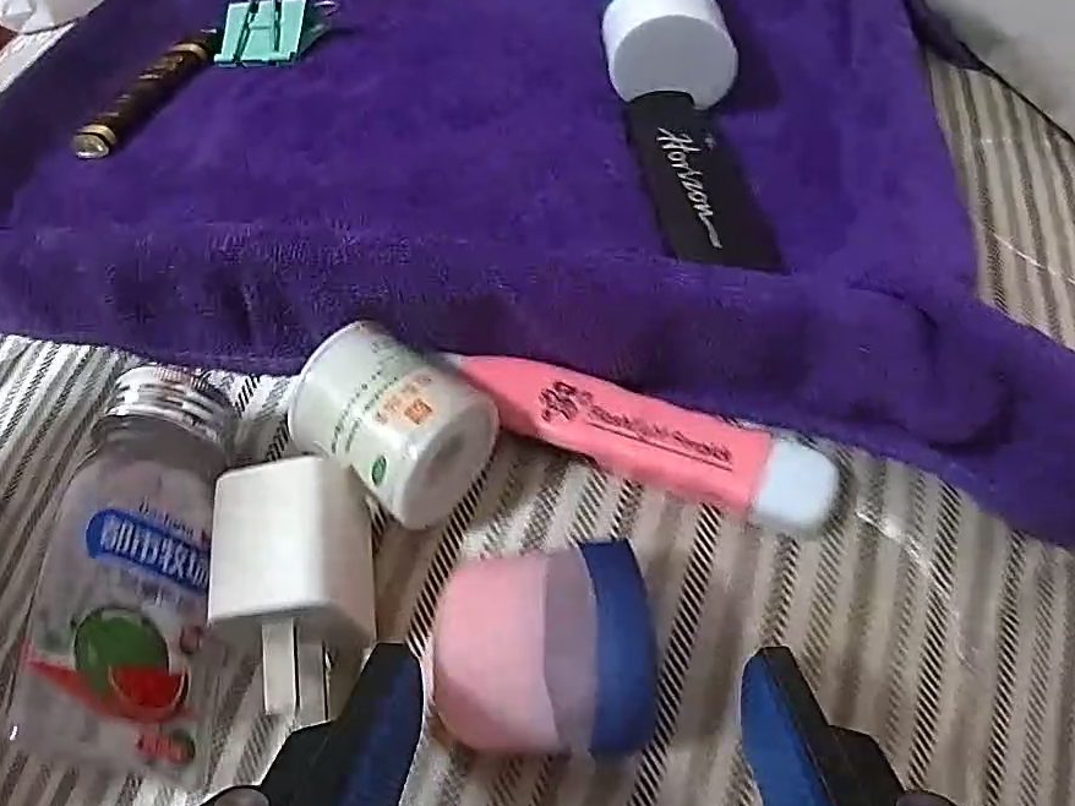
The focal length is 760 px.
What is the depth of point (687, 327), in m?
0.13
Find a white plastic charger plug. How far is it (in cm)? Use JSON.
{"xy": [290, 561], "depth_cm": 11.7}
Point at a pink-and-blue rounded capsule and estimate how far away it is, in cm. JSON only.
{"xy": [549, 660], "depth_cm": 11.4}
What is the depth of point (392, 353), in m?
0.14
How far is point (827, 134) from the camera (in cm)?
19.4
